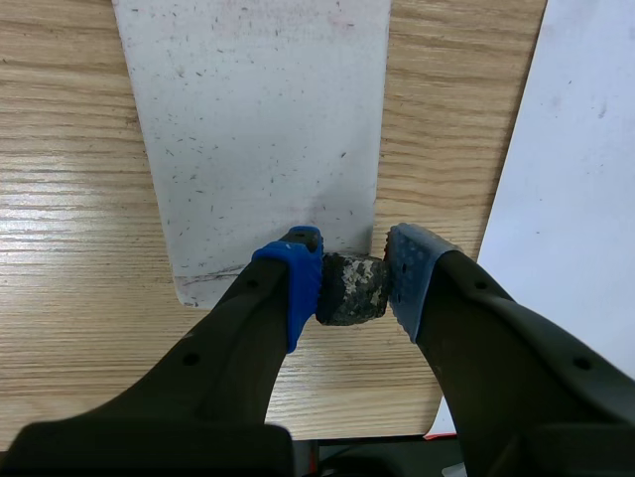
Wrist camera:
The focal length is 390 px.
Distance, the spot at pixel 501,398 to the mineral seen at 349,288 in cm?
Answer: 5.4 cm
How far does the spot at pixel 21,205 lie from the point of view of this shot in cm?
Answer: 11.5 cm
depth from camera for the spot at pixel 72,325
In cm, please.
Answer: 13.9 cm
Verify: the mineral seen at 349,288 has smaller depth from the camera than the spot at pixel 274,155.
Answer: no
